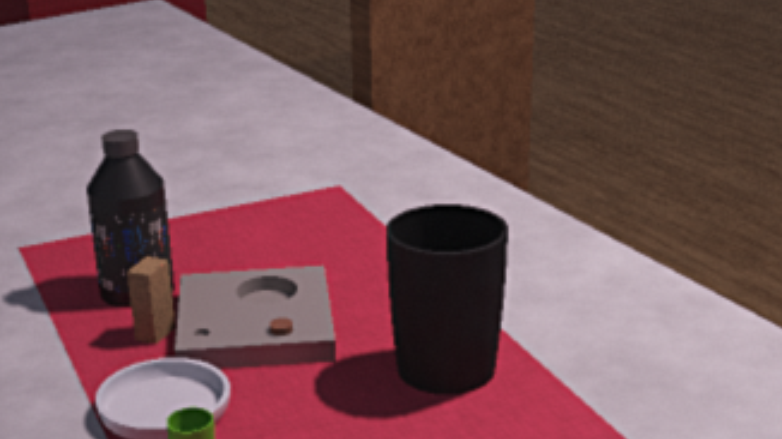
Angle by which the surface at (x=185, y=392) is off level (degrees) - 0°
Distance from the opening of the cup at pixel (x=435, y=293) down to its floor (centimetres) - 11.4cm
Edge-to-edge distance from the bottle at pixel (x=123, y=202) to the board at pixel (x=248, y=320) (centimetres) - 0.9cm
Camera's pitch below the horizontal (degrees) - 24°
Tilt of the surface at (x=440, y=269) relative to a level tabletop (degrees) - 89°
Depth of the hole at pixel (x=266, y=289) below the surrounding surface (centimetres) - 1.3cm
